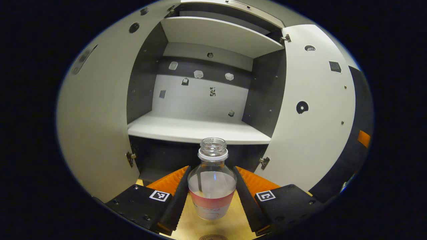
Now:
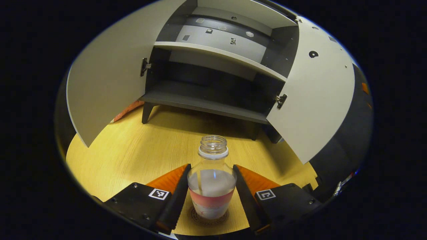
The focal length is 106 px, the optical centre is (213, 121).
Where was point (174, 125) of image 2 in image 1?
hidden
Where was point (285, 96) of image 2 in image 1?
[268, 159]
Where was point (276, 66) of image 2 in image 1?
[260, 118]
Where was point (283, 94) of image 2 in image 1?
[266, 157]
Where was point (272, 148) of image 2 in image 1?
hidden
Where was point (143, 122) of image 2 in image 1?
hidden
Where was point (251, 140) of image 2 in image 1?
hidden
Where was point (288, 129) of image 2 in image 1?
hidden
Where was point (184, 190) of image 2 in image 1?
on the gripper
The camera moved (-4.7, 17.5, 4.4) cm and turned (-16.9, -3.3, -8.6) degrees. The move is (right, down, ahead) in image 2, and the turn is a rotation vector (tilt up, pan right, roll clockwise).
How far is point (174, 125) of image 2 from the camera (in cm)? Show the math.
Match in image 1: hidden, so can't triangulate
Depth by eye ≈ 36.1 cm
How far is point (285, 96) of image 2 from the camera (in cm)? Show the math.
Match in image 1: (268, 159)
Lens distortion: too large to triangulate
Depth by eye ≈ 28.3 cm
